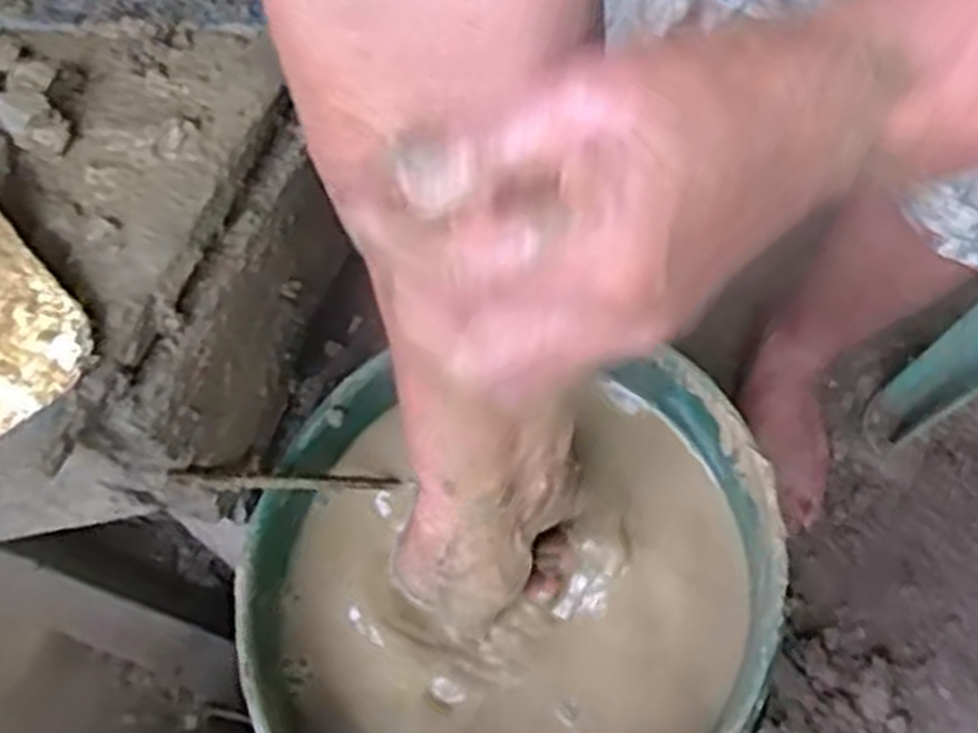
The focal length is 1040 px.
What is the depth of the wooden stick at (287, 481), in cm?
39.4
